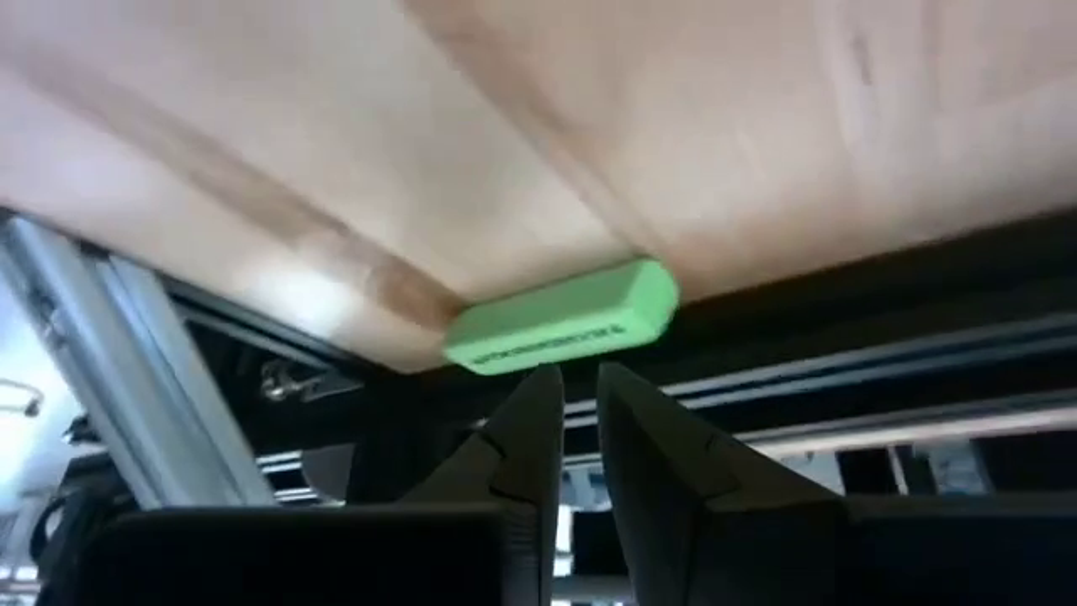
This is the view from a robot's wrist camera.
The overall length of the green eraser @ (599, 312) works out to 2.4 inches.
